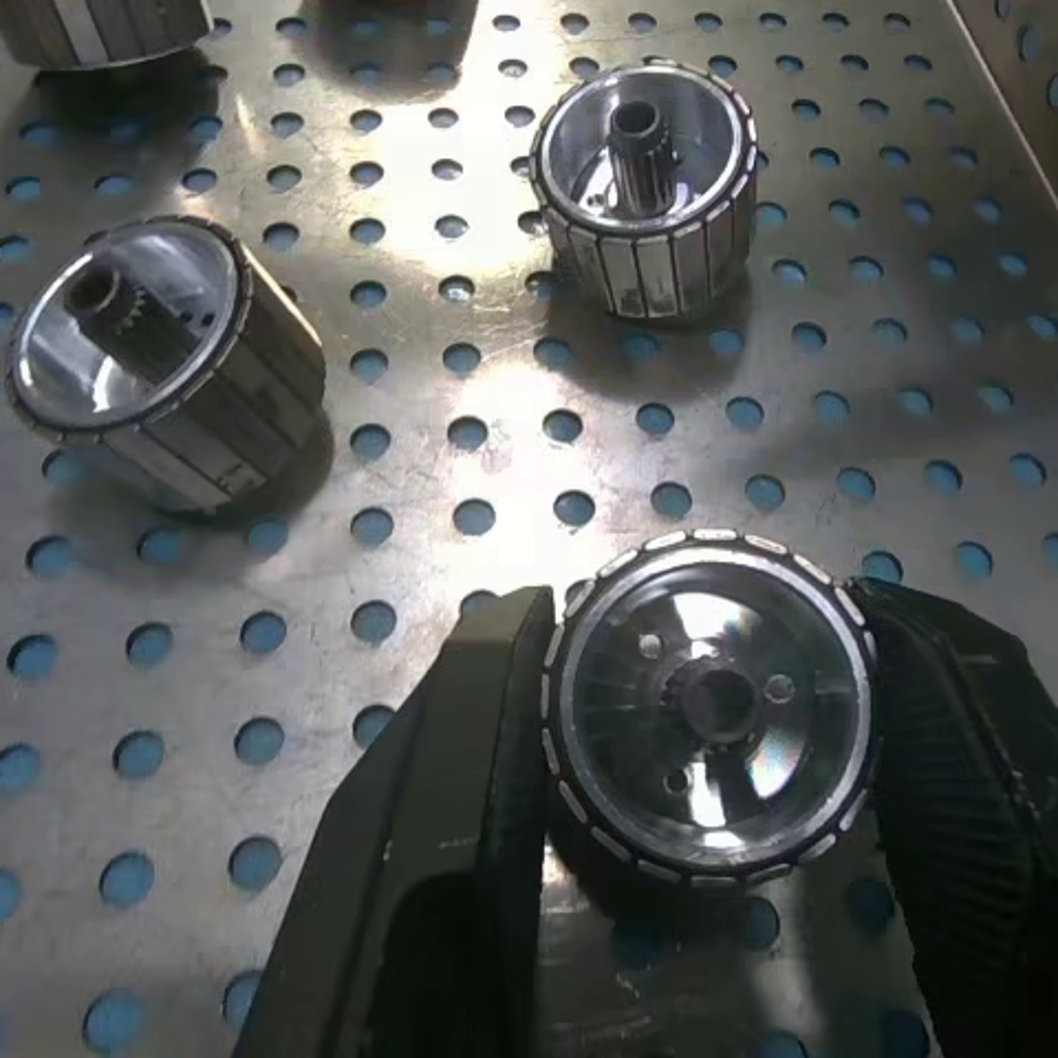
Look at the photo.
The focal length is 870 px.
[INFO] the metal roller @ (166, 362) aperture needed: 4.1 cm
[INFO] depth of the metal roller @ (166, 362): 11.9 cm
